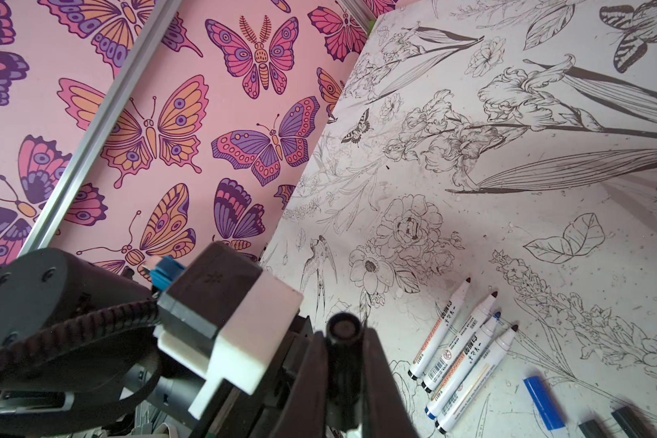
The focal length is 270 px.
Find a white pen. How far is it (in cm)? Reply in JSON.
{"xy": [451, 309], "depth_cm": 30.3}
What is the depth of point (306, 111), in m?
0.727
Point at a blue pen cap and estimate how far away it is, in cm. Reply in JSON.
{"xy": [547, 410], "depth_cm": 22.2}
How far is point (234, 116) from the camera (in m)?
0.632
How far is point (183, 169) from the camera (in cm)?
60.1
